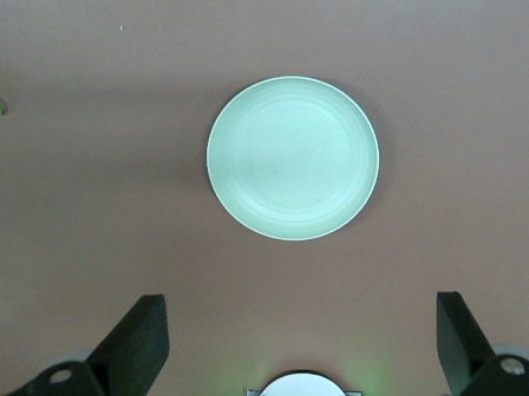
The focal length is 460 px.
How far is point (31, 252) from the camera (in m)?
0.648
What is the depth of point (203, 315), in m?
0.676
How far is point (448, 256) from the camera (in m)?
0.656
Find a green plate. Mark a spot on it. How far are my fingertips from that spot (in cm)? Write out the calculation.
Where the fingertips would meet: pixel (302, 302), depth ≈ 16.4 cm
Green plate: pixel (293, 158), depth ≈ 61.2 cm
Forward = object depth - fingertip depth = 61.2 - 16.4 = 44.8 cm
Right of the fingertips ≈ -4.1 cm
Down from the fingertips ≈ -3.0 cm
Distance = √(forward² + right² + down²) = √(44.8² + (-4.1)² + (-3.0)²) = 45.1 cm
